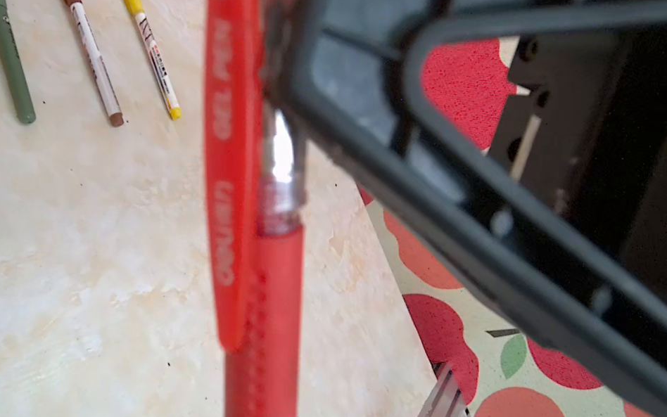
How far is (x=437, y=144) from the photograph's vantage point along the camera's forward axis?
0.057 meters

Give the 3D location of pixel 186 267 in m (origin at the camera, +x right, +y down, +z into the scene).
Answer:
(-0.122, 0.045, 0.371)

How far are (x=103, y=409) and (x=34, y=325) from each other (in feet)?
0.209

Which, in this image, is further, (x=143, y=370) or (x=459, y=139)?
(x=143, y=370)

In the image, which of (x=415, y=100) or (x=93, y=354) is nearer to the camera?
(x=415, y=100)

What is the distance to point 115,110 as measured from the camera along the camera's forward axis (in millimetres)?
353

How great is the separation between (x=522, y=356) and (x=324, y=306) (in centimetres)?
37.0

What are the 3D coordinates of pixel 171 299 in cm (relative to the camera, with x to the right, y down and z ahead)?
(-12.6, 6.5, 34.6)

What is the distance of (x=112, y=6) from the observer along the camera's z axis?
40.8 centimetres

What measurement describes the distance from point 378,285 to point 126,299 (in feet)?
1.393

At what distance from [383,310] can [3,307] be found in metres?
0.497

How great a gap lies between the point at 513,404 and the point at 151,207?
637mm

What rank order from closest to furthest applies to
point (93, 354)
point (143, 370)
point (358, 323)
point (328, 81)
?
point (328, 81) < point (93, 354) < point (143, 370) < point (358, 323)

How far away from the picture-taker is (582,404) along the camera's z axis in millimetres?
731

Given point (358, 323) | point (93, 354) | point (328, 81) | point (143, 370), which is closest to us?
point (328, 81)

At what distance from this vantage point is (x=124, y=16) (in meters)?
0.418

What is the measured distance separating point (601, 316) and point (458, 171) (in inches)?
0.98

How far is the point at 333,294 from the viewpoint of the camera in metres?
0.563

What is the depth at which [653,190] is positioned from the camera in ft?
0.259

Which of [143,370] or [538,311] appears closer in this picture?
[538,311]

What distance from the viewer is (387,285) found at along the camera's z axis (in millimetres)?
707

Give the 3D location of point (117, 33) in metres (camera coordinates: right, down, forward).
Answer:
(-0.197, -0.149, 0.400)

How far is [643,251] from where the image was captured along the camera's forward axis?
7.9 centimetres
